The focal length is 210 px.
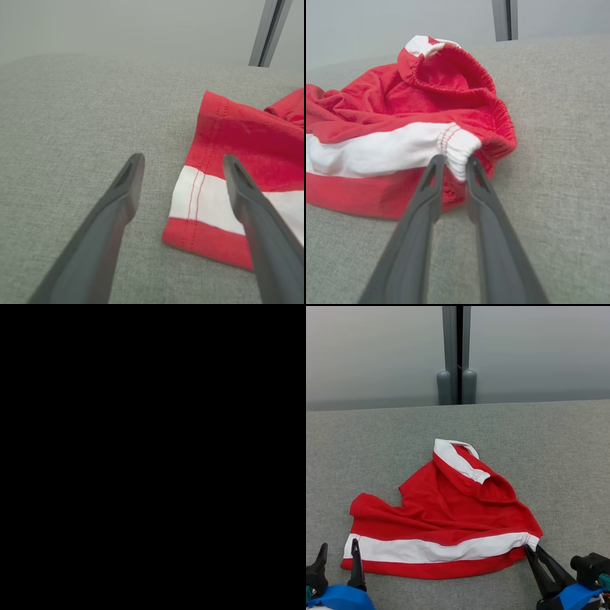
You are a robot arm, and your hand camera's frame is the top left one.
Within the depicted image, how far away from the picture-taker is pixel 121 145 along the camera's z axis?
189 millimetres

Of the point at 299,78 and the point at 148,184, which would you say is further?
the point at 299,78

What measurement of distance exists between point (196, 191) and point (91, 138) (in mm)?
110

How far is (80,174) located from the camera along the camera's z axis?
17.1 cm

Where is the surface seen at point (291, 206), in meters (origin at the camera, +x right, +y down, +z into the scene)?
(0.089, 0.035, 0.119)

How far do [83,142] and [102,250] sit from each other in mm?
142

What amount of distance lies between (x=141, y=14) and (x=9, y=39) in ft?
1.448

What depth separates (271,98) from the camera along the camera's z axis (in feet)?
0.731

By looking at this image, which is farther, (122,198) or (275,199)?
(275,199)

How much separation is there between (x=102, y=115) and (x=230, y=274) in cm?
18.0

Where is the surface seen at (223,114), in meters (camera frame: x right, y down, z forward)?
(0.049, -0.026, 0.137)

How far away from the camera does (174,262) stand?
0.121 meters

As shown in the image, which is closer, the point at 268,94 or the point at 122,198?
the point at 122,198

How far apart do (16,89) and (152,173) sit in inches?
8.91

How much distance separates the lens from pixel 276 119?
0.127 m

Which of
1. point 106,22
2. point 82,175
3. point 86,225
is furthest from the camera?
point 106,22

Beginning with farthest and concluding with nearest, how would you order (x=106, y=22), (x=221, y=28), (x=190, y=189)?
(x=106, y=22) → (x=221, y=28) → (x=190, y=189)

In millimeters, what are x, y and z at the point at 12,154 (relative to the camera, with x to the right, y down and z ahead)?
(-117, 2, 196)

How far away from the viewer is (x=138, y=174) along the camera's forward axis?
9.3cm

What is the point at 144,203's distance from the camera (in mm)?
148

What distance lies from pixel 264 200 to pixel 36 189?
0.157 m

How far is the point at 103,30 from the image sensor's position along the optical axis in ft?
1.997

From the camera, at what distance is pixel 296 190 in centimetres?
12.3
